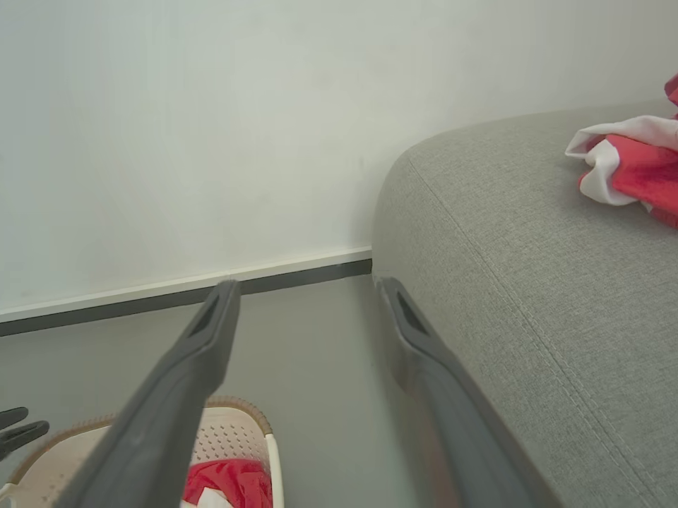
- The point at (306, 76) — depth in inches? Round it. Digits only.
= 20
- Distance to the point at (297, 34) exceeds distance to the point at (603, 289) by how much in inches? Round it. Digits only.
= 10
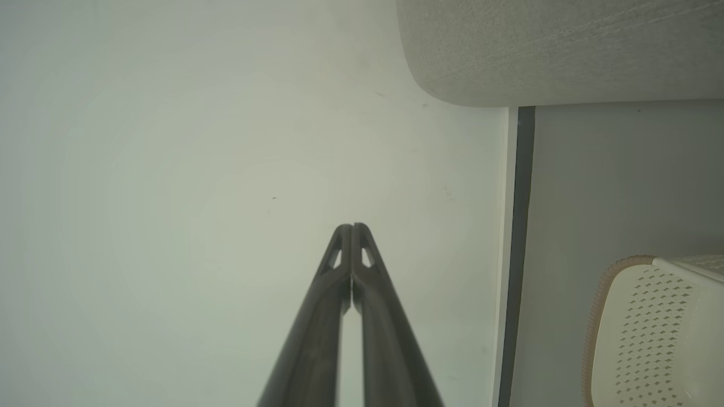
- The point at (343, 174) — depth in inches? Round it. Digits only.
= 23
